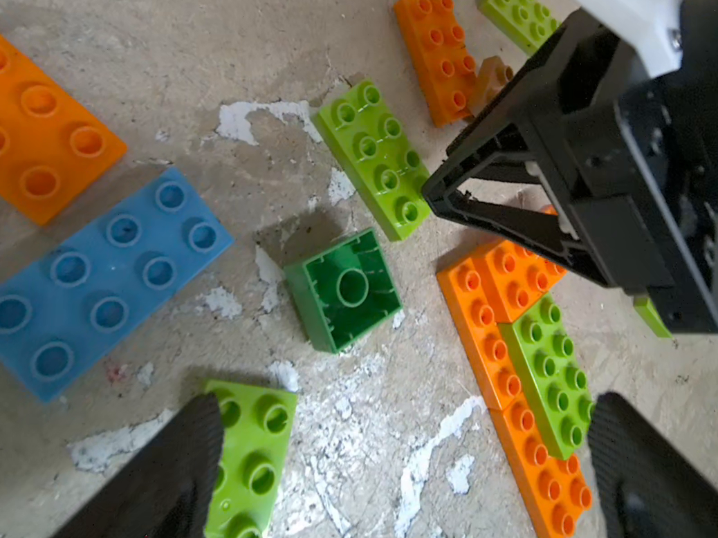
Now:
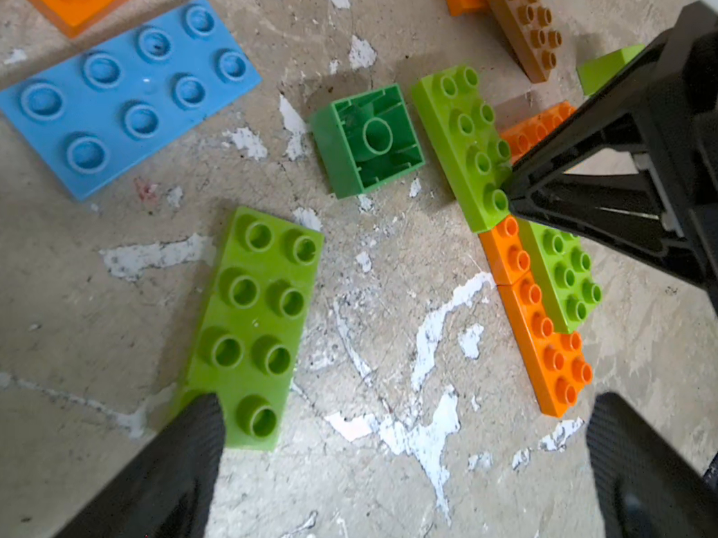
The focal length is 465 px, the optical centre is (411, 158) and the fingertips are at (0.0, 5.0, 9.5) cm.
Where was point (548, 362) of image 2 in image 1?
[543, 491]
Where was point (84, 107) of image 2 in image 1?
[50, 310]
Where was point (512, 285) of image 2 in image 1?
[503, 410]
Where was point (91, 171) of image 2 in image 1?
[55, 377]
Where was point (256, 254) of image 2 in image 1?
[225, 431]
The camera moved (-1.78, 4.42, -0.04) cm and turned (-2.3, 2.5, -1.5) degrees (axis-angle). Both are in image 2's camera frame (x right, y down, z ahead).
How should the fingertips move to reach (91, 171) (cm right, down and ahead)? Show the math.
Same point in image 1: (55, 377)
Lens distortion: small
With the camera's turn undone = (55, 377) rotated by (2.3, -2.5, 1.5) degrees = (23, 352)
Parallax in y = 352 - 171 = 181 px
Pixels from centre = 352 - 158 = 194 px
Depth = (focal length × move down - pixels from centre × move ahead) / parallax = (465 × 4.42 - 194 × (-0.04)) / 181 = (2055.3 - (-7.76)) / 181 = 2063.06 / 181 = 11.4 cm
Right of the camera = (x - centre x) × depth / focal length = (91 - 411) × 11.4 / 465 = -7.8 cm
Down from the camera = (y - centre y) × depth / focal length = (171 - 158) × 11.4 / 465 = 0.3 cm
From the fingertips = (right, down, depth) - fingertips = (-7.8, 0.3, 11.4) - (0.0, 5.0, 9.5) = (-7.8, -4.7, 1.9) cm
If I closed now, would that point be between the fingertips? no
